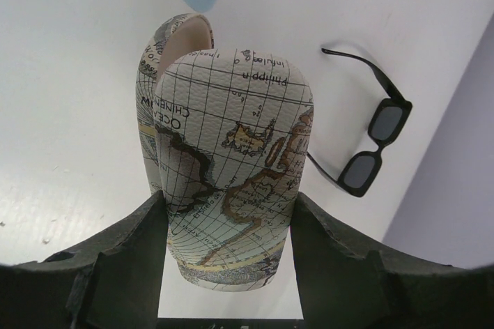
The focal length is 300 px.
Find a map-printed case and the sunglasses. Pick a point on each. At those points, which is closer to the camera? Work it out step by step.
Map-printed case: at (232, 155), depth ≈ 11.1 cm
Sunglasses: at (385, 123), depth ≈ 40.6 cm
Comparison: 11.1 < 40.6
Closer: map-printed case
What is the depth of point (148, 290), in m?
0.096
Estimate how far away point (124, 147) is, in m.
0.256
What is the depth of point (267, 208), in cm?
12.5
